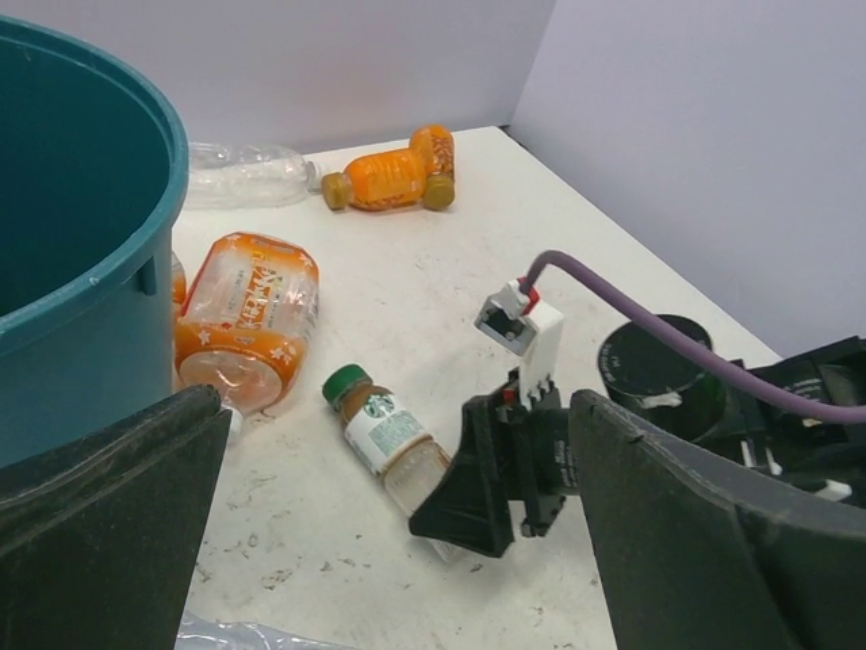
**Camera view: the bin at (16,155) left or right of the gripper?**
Left

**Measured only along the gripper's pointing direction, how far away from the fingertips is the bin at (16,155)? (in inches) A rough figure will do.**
8 inches

